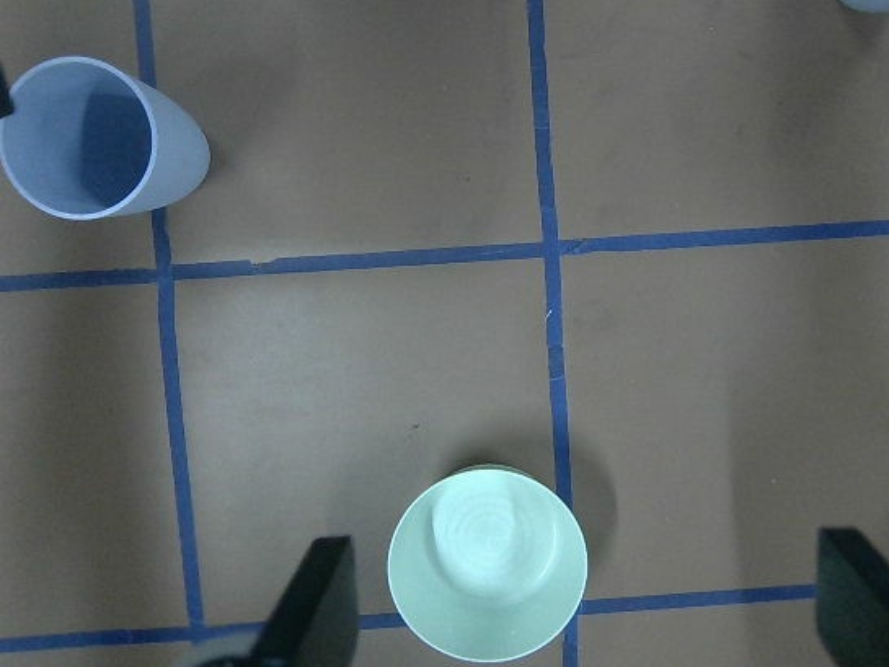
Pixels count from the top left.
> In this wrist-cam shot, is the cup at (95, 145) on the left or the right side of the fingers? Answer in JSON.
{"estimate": "left"}
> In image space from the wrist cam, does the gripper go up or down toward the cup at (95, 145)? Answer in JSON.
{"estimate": "up"}
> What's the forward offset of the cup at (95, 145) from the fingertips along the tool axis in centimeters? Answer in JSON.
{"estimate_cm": 29.8}
